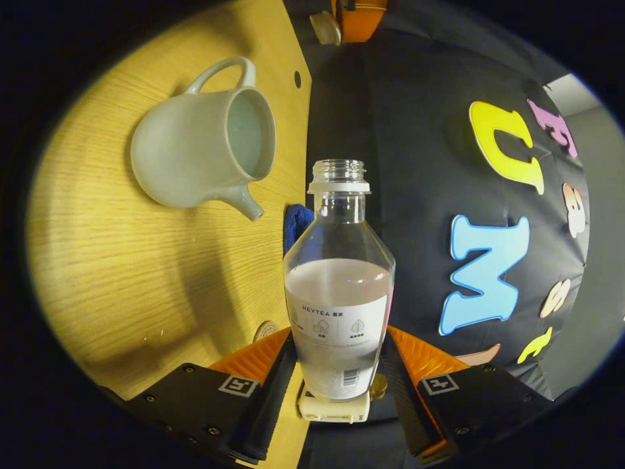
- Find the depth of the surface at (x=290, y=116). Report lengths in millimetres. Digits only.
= 369
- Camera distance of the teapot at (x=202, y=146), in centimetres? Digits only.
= 6.9
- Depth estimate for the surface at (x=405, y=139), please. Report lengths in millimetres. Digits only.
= 403
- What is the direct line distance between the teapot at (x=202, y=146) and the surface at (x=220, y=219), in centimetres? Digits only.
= 12.8
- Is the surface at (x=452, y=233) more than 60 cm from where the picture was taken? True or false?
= False
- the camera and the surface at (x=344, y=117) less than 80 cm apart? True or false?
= True
